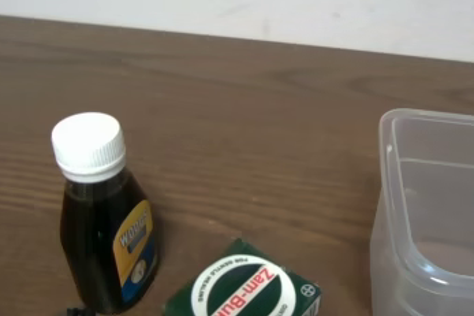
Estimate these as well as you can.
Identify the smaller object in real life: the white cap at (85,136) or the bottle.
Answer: the white cap
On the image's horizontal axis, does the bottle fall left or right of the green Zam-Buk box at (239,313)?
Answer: left
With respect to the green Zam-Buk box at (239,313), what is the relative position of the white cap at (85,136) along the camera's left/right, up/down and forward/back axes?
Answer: left 6.6 centimeters; up 9.0 centimeters; back 3.0 centimeters
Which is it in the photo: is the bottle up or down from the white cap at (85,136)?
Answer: down
